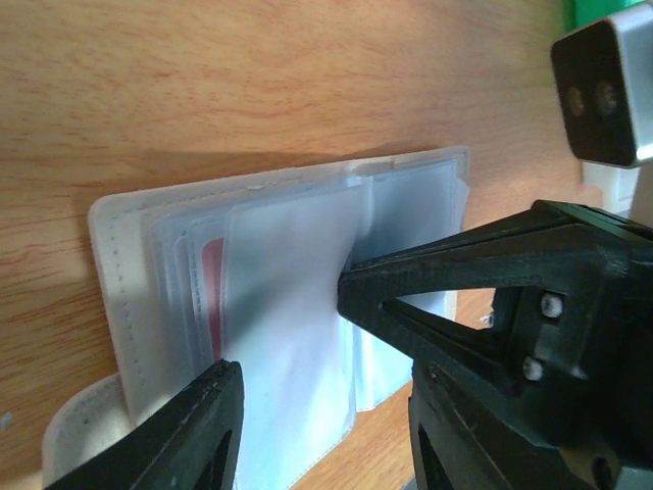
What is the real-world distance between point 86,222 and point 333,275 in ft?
0.247

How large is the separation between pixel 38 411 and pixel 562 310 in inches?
5.02

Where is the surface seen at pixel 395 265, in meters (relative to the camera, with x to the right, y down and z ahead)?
(0.023, 0.008, 0.127)

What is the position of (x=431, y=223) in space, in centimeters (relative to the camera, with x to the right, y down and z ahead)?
(4.6, -0.8, 17.1)

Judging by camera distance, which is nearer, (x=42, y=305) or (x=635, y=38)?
(x=42, y=305)

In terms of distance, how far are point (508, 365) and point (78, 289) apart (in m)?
0.124

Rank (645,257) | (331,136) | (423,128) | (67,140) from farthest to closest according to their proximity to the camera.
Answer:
1. (423,128)
2. (331,136)
3. (645,257)
4. (67,140)

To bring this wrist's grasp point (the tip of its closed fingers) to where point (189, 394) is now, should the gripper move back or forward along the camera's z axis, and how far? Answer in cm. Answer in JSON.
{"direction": "back", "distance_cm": 2.1}

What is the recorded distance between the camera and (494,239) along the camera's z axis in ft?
0.413

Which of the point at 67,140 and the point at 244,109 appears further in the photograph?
the point at 244,109

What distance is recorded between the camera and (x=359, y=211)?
14.0cm

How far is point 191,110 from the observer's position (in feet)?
0.306

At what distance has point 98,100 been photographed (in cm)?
7.9

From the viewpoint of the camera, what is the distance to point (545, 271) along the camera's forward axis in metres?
0.107

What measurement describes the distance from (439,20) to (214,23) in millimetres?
105

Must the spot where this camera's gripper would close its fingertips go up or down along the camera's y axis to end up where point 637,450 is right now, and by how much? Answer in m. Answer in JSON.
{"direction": "down", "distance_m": 0.018}

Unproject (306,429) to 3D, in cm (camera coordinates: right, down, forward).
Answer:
(-0.6, 6.6, 14.1)

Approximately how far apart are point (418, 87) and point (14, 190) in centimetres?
13.8

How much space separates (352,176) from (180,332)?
74 millimetres

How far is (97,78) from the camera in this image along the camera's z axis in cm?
7.8

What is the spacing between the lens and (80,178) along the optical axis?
0.261 ft

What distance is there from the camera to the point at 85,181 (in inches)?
3.16

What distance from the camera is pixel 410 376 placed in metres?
0.189

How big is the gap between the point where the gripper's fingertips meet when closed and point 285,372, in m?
0.034

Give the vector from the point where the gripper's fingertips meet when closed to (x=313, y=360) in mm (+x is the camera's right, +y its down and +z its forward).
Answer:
(-4, 6, 40)

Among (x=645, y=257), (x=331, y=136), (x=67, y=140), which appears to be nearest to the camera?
(x=67, y=140)

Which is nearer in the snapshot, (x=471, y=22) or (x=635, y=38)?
(x=635, y=38)
